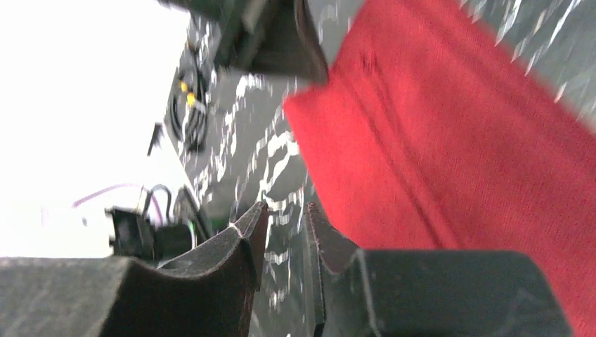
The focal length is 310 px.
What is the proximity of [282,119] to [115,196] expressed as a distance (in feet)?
1.873

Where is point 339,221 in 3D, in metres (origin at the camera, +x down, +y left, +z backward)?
(0.042, -0.034, -0.259)

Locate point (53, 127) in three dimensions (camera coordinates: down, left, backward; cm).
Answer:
(-8.0, 44.4, -54.6)

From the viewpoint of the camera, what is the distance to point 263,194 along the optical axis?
0.360 m

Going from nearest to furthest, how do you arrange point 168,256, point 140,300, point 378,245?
point 140,300, point 378,245, point 168,256

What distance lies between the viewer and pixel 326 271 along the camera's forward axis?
0.063 meters

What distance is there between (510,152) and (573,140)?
0.027 meters

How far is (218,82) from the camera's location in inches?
17.64

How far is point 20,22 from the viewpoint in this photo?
0.437 m

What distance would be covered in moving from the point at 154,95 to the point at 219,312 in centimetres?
63.2

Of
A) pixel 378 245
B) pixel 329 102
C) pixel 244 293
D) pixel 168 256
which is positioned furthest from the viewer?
pixel 168 256

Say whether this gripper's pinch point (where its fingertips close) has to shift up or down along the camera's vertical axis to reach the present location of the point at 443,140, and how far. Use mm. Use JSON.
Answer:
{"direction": "up", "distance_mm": 38}

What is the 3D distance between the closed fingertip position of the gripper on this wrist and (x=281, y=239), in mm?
193

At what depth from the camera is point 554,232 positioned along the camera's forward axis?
0.156 meters

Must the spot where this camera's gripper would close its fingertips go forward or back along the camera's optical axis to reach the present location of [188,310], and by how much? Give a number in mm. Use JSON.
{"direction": "back", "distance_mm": 97}

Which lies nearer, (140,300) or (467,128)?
(140,300)

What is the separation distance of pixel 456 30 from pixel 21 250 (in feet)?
1.429

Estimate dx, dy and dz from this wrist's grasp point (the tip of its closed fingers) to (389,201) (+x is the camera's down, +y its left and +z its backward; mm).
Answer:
(4, -74, -74)

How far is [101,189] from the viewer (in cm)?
68.2

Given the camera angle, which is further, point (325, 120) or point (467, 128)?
point (325, 120)

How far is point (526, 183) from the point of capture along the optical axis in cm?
16.6

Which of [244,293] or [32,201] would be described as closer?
[244,293]

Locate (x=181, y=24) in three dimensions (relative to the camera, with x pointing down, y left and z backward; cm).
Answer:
(-26.7, 21.2, -54.9)

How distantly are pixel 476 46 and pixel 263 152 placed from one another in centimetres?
23.6

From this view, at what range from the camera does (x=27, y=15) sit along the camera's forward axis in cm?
43.6

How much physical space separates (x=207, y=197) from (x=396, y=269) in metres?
0.468

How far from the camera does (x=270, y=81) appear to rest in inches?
13.83
